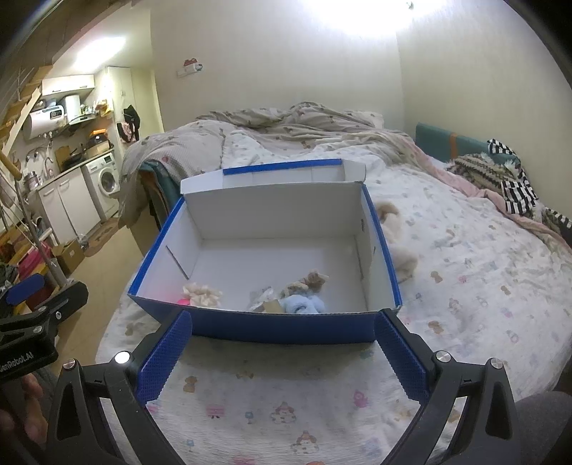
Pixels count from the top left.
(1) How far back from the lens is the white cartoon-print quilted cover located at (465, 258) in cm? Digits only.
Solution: 36.9
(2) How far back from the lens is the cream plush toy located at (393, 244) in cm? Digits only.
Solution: 36.2
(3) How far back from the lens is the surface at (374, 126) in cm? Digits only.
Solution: 130.9
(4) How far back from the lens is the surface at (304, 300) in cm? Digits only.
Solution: 26.7
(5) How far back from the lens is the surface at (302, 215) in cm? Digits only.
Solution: 40.3
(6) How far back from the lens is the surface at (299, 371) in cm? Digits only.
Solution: 25.8
